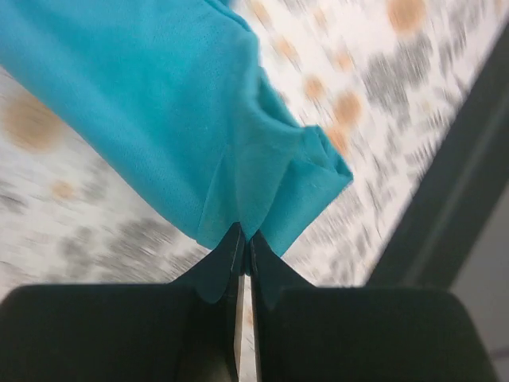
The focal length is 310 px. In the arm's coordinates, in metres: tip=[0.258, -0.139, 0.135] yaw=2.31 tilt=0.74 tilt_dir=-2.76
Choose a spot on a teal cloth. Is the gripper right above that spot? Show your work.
Teal cloth: pixel (160, 81)
Going straight down, the gripper lands at: (203, 187)
Offset right in the image ≈ -0.033 m
Offset up in the image ≈ 0.078 m
Image right, in the arm's axes = (cos(yaw), sin(yaw)) = (cos(2.31), sin(2.31)) = (-0.674, 0.739)
Image up, in the arm's axes = (-sin(yaw), cos(yaw)) = (-0.739, -0.674)
Move = offset right × image right + offset up × image up = -0.033 × (-0.674, 0.739) + 0.078 × (-0.739, -0.674) = (-0.035, -0.077) m
Goal = tip + move = (0.258, -0.139) + (-0.035, -0.077) = (0.223, -0.216) m
Distance to move = √((-0.035)² + (-0.077)²) = 0.085 m
Lined up (within 0.02 m)? 0.085 ≥ 0.02, so no
